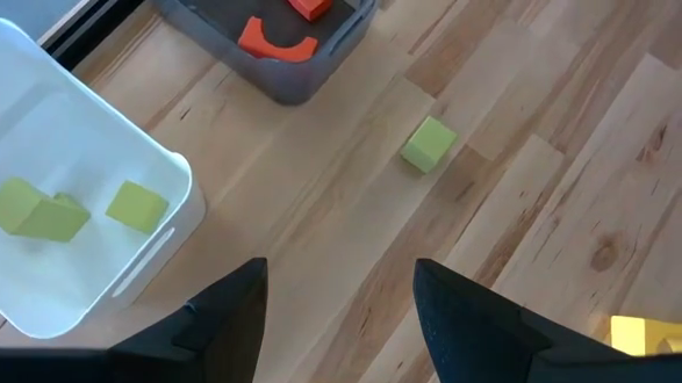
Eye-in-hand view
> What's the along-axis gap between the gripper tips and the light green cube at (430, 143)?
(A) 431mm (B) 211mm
B
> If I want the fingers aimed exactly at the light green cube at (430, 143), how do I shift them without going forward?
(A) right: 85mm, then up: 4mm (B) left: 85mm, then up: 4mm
A
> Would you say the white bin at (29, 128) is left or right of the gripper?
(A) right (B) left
B
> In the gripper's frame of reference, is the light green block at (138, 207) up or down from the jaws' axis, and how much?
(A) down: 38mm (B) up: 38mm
A
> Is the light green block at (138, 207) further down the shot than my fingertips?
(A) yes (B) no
B
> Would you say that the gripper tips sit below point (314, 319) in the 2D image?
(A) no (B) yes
A
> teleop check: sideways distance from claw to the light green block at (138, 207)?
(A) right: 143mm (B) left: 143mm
B
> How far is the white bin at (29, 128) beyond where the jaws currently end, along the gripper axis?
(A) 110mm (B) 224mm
B
